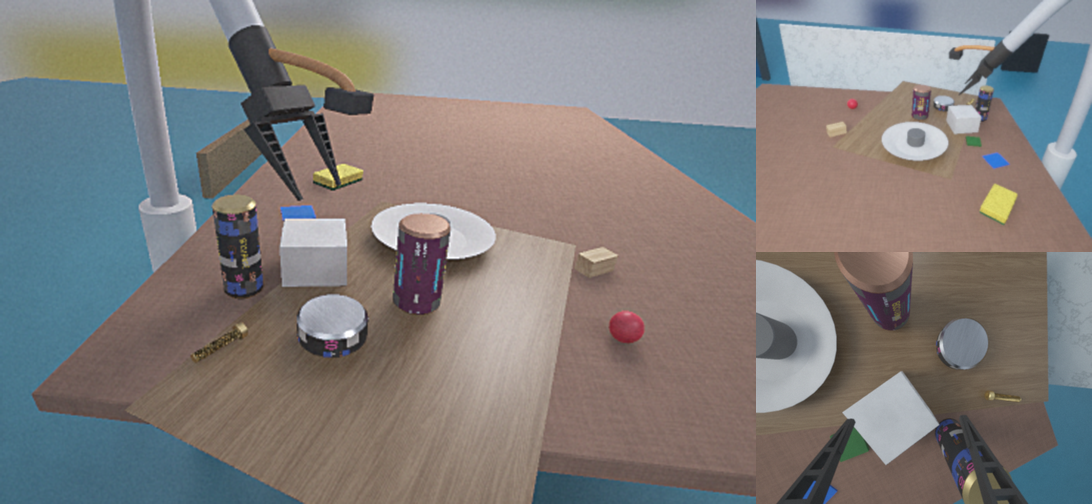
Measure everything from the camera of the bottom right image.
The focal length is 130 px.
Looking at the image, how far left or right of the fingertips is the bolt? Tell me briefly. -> Best guess: 144 millimetres to the right.
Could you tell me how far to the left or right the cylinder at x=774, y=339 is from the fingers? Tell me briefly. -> 179 millimetres to the left, more or less.
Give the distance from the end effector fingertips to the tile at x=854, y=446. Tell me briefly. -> Something like 185 millimetres.
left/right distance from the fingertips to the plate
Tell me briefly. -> Estimate: 164 millimetres to the left.
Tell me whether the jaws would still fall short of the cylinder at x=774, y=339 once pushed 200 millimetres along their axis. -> no
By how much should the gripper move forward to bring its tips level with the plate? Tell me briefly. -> The plate is 158 millimetres ahead.
